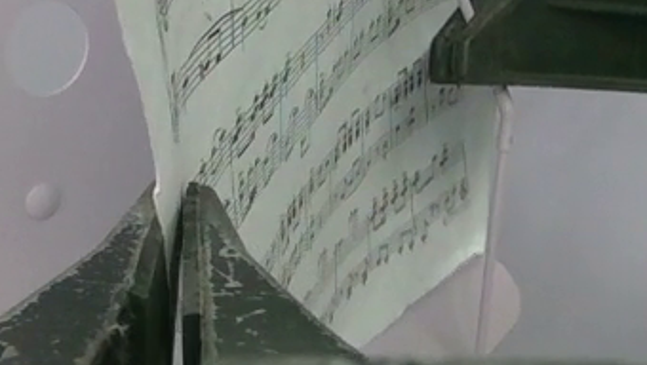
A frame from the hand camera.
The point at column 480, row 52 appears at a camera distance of 9 in.
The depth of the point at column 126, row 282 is 4 in.
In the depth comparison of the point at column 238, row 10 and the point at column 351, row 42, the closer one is the point at column 238, row 10.
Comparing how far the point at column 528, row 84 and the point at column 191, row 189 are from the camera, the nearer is the point at column 191, row 189.
